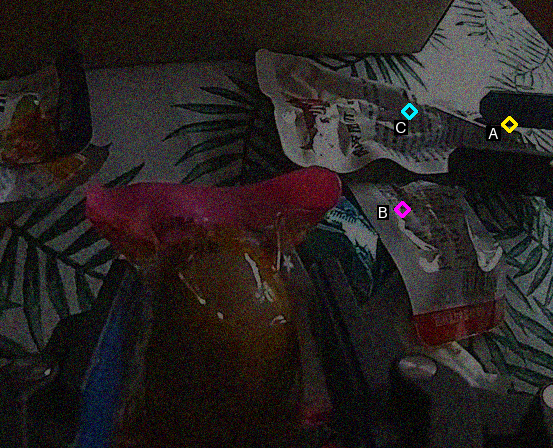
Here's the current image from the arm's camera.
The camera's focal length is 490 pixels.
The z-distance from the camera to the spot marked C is 213 millimetres.
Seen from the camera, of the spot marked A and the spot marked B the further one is the spot marked A.
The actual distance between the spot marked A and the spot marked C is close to 64 millimetres.
